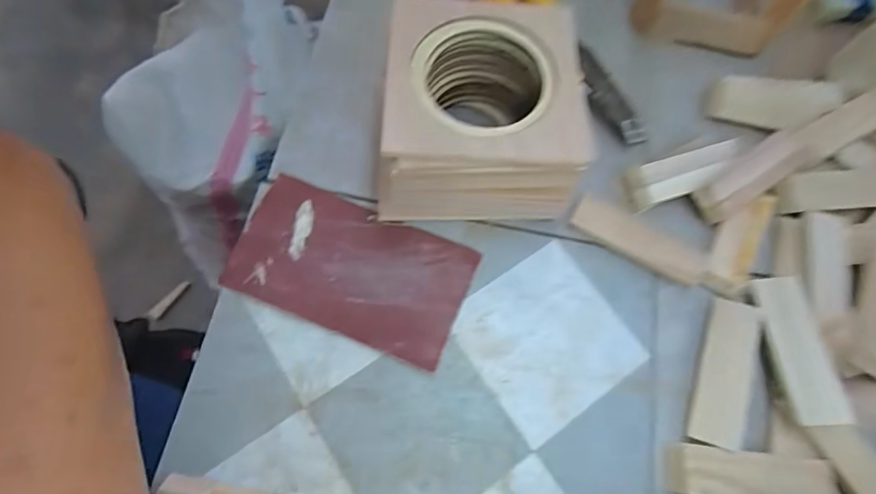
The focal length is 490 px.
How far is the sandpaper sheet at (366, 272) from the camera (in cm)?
34.6
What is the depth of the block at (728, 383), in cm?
33.0
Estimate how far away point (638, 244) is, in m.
0.362
